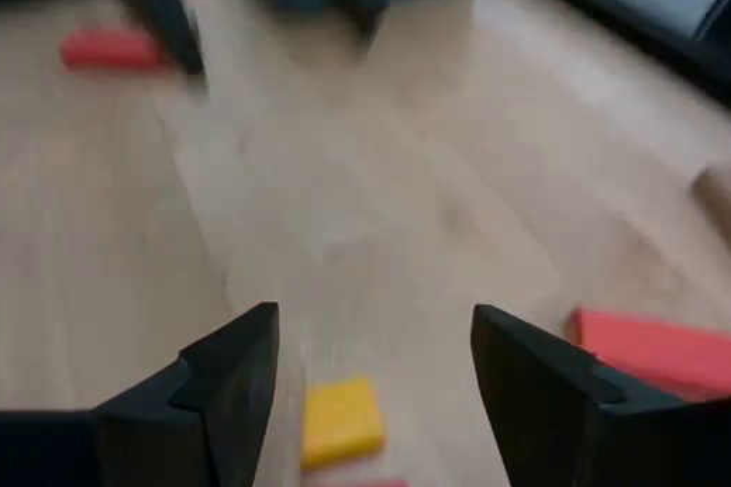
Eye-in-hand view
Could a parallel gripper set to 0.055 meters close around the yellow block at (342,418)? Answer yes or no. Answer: Yes.
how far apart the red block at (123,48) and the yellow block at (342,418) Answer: 0.263 meters.
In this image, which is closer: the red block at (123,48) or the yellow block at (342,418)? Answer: The yellow block.
